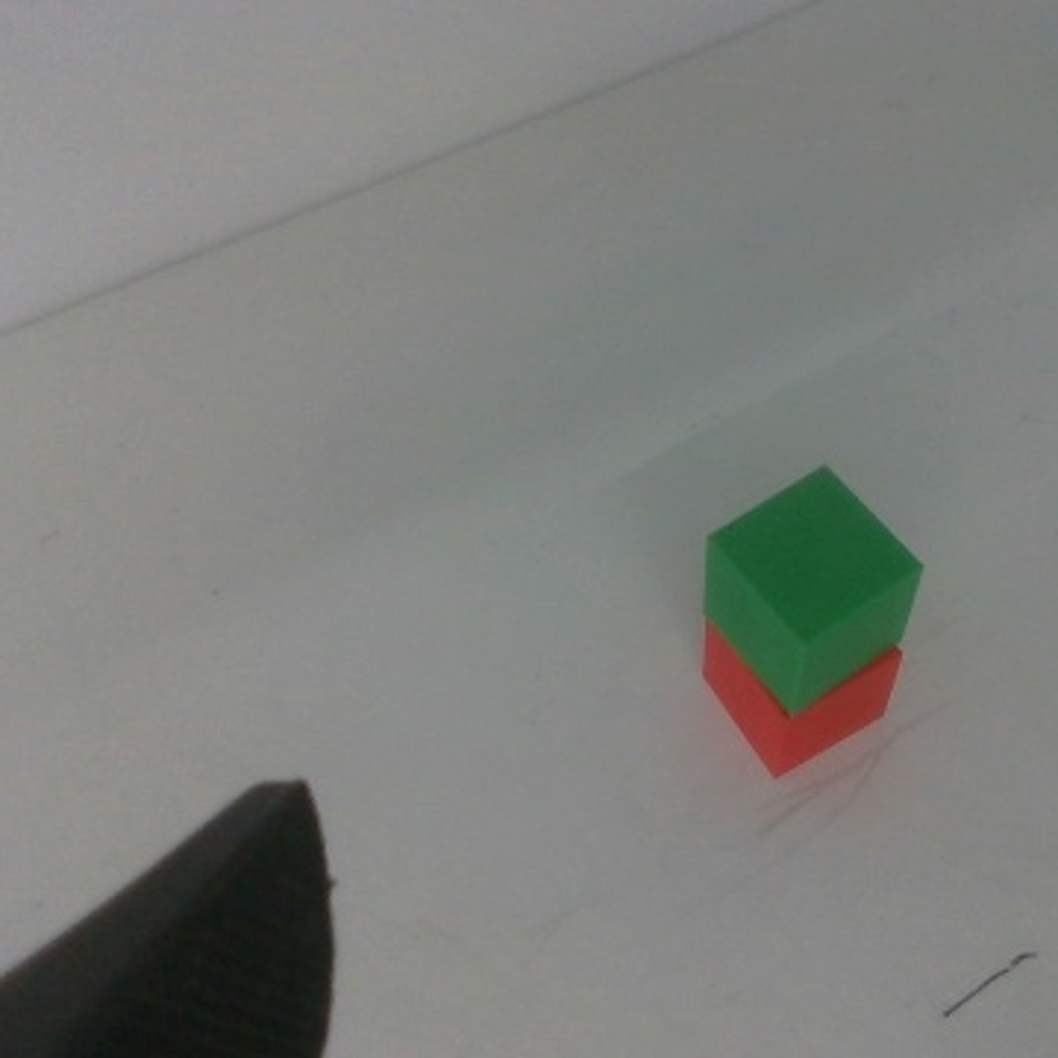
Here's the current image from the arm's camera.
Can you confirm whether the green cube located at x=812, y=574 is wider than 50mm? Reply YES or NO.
YES
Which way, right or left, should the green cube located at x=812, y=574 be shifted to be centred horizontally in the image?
left
